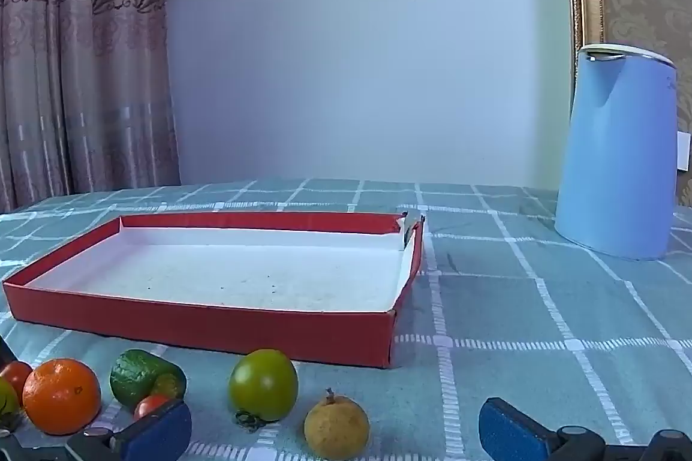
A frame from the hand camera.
nearest pick (the blue kettle seen at (618, 184), the yellowish fruit seen at (335, 425)): The yellowish fruit
the red box seen at (315, 287) depth: 13.8 inches
the yellowish fruit seen at (335, 425) span across: 1.1 inches
